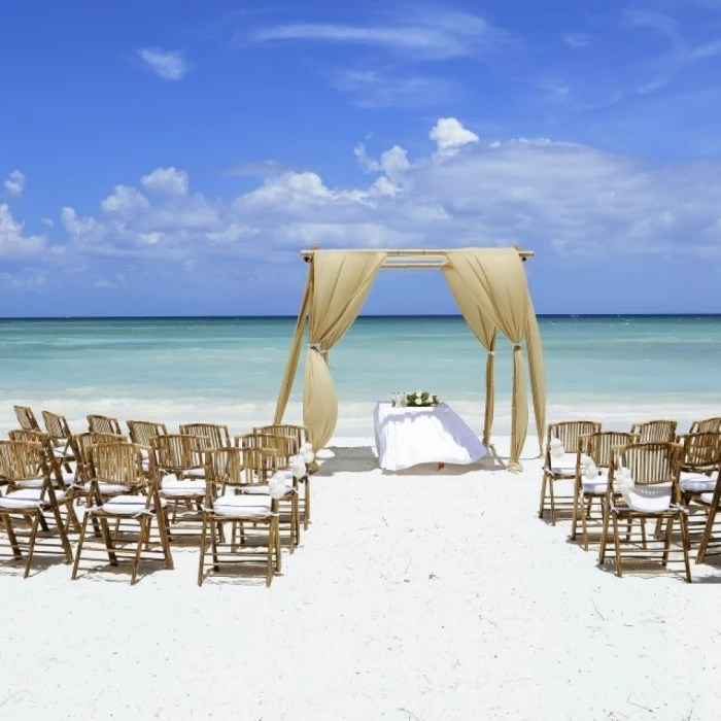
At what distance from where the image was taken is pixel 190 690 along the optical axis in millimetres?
3684

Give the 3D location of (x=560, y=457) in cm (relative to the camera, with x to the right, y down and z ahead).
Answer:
(173, 84, 682)

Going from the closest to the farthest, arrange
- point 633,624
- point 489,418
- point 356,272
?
point 633,624 < point 356,272 < point 489,418

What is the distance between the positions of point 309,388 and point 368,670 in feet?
16.5

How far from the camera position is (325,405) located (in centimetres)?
874

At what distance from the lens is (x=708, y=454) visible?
240 inches

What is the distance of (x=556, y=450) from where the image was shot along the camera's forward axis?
645 centimetres

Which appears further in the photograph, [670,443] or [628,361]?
[628,361]

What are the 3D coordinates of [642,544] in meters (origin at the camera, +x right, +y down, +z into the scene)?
(2.14, 1.40, 6.00)

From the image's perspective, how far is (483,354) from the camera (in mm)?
33594

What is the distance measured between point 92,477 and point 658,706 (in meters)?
3.66

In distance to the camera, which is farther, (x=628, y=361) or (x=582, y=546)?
(x=628, y=361)

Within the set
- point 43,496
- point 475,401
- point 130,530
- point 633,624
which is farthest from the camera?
point 475,401

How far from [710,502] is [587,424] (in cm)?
149

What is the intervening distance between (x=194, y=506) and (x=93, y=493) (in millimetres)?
1675

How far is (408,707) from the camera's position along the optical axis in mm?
3535

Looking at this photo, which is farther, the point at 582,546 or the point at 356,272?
the point at 356,272

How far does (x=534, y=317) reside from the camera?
29.6ft

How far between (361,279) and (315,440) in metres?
1.88

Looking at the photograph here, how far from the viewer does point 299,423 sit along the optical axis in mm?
12758

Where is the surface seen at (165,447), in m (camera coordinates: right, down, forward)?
(-1.49, 0.66, 6.01)

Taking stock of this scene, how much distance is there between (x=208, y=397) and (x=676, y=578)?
1498 centimetres

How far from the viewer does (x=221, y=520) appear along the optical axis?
202 inches
